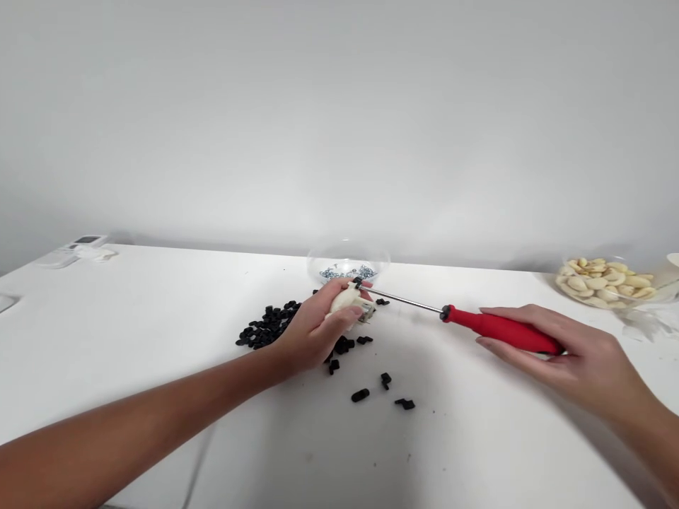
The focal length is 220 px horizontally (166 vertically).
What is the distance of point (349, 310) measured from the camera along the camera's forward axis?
23.7 centimetres

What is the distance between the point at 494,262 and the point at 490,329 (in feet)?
1.14

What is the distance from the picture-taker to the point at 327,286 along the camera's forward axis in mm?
273

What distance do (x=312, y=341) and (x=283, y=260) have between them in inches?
10.65

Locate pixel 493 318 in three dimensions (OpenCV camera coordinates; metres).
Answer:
(0.160, 0.089, 0.225)

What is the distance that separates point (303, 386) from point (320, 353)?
0.276 feet

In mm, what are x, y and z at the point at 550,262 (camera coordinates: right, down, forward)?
(485, 26, 492)

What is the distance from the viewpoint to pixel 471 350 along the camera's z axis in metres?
0.29

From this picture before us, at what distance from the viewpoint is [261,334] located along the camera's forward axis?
0.32 meters

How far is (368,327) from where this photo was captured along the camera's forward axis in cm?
32.5

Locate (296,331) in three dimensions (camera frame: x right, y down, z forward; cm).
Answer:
(-4.6, 11.1, 24.2)

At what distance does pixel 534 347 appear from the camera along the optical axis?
21.6cm

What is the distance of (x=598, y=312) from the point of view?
1.099 ft

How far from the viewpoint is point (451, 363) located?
281mm

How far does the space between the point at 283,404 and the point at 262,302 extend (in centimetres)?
17.6

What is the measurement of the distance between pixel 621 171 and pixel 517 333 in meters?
0.55

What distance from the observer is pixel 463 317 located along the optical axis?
0.765 ft

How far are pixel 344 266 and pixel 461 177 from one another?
1.215ft
